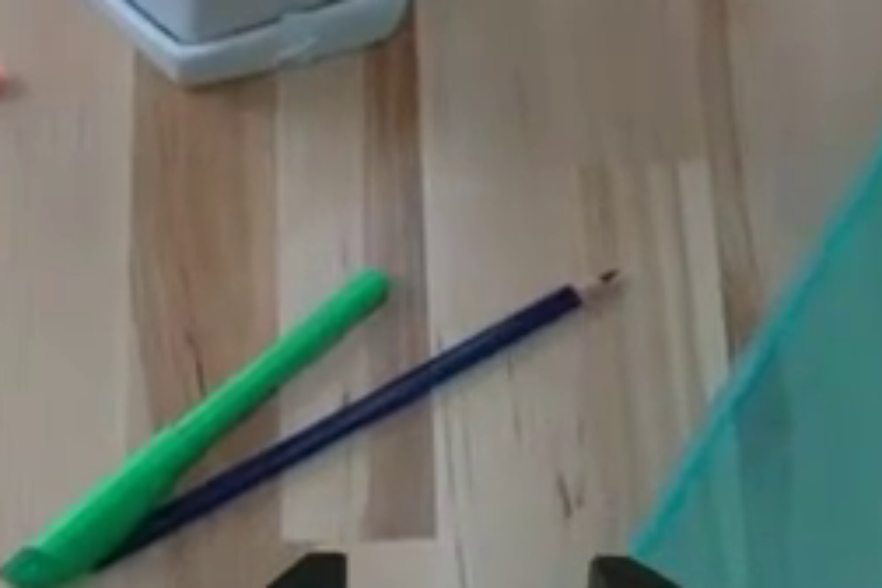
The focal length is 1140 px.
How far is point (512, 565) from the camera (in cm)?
32.0
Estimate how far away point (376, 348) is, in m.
0.333
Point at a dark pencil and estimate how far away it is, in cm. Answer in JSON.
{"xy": [362, 411], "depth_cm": 32.7}
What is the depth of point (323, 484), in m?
0.324
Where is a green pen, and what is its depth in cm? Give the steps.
Pixel: (61, 558)
Opposite edges: (24, 586), (387, 278)
Size in pixels = √((387 − 24)² + (586 − 278)²) = 476 px
Actual size ≈ 13.4 cm
Depth = focal length × actual size / size in pixels = 1140 × 13.4 / 476 = 32.1 cm
